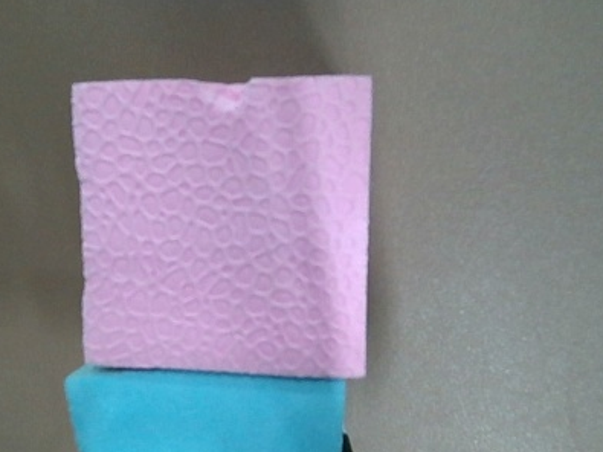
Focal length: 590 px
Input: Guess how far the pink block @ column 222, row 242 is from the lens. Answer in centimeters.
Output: I'd estimate 11.6 cm.
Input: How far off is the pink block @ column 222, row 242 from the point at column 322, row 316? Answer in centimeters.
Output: roughly 2.5 cm
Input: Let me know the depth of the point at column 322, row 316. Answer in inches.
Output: Estimated at 4.6 in.
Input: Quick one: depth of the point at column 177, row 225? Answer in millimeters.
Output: It's roughly 116 mm from the lens.
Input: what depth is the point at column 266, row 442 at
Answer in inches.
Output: That's 4.8 in.
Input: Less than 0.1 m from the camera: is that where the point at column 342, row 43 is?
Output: No.
